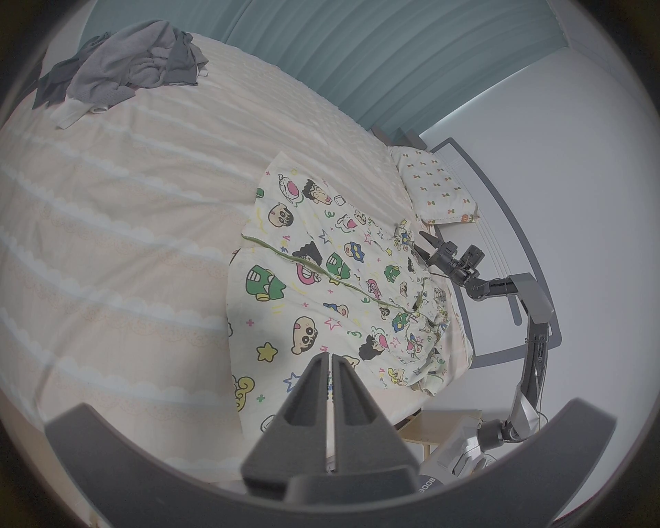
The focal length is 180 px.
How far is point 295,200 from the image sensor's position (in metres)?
0.292

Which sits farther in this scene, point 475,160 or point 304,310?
point 475,160

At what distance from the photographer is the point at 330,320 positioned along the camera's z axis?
24.6cm

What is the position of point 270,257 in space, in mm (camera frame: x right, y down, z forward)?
(-75, -8, 220)

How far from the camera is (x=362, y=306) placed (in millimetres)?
303

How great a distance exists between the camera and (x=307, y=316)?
0.226 metres

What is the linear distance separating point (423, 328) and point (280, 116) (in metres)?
0.677

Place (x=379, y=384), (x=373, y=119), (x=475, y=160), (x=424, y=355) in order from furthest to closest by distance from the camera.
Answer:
(x=373, y=119)
(x=475, y=160)
(x=424, y=355)
(x=379, y=384)

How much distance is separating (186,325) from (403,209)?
0.790 meters

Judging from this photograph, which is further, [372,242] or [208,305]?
[372,242]

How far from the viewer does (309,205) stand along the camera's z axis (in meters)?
0.306

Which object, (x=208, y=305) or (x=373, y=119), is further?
(x=373, y=119)

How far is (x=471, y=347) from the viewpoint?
0.633 m

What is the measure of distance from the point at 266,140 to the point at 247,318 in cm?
35.3

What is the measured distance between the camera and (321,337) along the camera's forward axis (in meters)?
0.226

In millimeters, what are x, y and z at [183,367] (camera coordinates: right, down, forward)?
(-138, 98, 123)

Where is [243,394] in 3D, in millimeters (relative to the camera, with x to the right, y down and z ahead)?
(-82, 126, 137)

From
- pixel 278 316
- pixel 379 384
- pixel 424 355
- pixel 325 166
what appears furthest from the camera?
pixel 325 166

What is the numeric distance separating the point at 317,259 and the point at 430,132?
172.7 centimetres

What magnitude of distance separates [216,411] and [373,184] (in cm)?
70.4

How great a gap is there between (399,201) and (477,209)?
53.7 cm

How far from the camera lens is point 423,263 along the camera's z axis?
55.6 cm

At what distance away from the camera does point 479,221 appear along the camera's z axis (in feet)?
2.621
